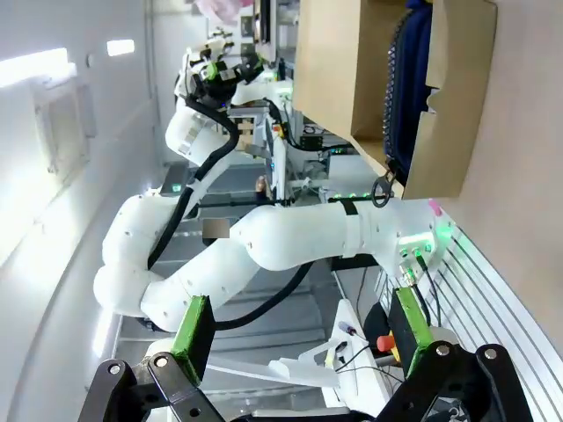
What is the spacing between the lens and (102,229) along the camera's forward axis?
11.479ft

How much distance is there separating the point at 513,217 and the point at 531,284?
0.070 meters

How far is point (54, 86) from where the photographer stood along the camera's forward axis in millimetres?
2279

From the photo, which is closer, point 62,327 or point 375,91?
point 375,91

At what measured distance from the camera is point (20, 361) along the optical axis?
5.144 feet

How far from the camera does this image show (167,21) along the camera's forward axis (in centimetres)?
417.9

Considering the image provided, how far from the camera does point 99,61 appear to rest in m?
3.309

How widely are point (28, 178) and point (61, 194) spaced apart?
62.5cm

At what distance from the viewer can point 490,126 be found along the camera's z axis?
28.3 cm

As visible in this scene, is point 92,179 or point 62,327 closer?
point 62,327

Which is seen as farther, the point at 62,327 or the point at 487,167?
the point at 62,327

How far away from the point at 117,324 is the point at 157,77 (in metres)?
3.926

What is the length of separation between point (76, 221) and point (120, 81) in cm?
252.9

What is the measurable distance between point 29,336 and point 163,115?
4224mm

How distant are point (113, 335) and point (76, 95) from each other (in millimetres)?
2509

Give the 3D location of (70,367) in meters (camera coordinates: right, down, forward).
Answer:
(-1.893, 1.355, 2.215)

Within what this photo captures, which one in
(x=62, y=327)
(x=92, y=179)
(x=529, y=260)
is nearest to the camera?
(x=529, y=260)

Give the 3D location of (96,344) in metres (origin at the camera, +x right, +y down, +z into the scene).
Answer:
(-1.756, 1.205, 2.524)

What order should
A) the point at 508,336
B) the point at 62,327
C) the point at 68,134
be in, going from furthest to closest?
the point at 68,134 > the point at 62,327 > the point at 508,336

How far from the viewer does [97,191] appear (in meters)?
3.580

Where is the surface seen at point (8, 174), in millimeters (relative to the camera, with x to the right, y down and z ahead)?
(-1951, -303, 1681)

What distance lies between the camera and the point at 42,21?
1.785 meters

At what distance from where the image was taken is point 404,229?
57.7 centimetres
